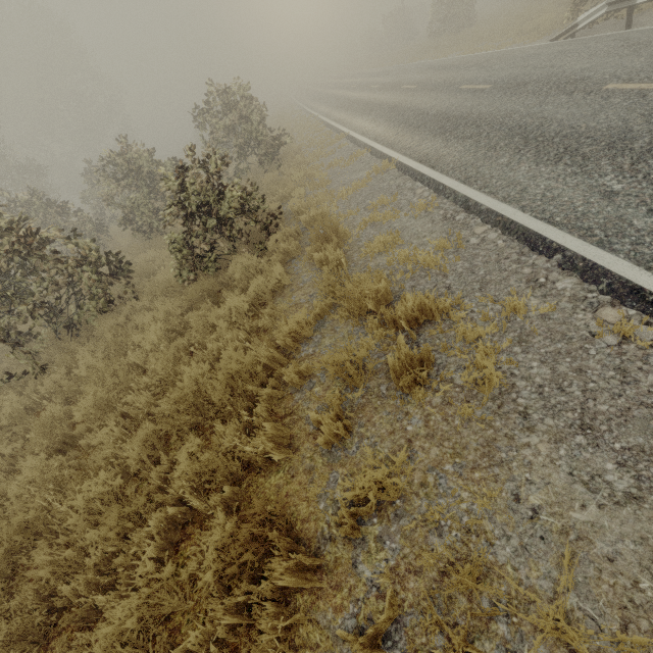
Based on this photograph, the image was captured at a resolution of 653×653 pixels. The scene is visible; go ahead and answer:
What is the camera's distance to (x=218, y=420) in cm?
406

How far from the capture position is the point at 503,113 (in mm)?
7598

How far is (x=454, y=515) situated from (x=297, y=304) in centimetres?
388

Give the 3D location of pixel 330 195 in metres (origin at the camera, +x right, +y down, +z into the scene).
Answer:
(0.10, -3.60, 8.96)

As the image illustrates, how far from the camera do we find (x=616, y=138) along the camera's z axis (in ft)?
16.2

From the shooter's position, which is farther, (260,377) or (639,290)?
(260,377)

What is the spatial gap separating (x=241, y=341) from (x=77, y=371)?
10.8 ft

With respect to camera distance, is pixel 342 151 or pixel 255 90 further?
pixel 255 90

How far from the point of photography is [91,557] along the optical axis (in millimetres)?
3236

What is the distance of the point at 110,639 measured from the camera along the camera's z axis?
2.65m

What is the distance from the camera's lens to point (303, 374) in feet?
13.9

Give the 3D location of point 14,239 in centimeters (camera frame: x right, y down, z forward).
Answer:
(-586, -164, 614)

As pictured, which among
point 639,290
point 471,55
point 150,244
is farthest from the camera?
point 471,55

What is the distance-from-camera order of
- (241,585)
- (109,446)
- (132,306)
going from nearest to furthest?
(241,585)
(109,446)
(132,306)

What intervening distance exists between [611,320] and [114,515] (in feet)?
17.1

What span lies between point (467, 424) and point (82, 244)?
8.64 m

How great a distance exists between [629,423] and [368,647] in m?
2.40

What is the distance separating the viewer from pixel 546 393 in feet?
9.34

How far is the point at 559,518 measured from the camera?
221 centimetres

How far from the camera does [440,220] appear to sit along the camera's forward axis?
5688 mm
